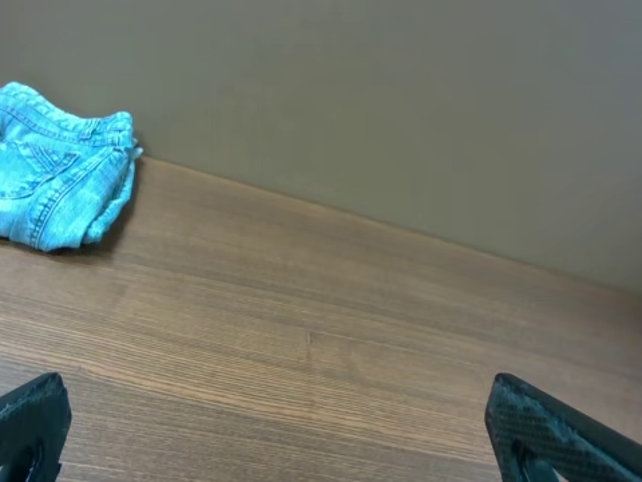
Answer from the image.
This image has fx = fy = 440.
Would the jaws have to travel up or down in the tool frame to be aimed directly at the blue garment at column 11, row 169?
down
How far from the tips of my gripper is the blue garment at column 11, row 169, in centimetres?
43 centimeters
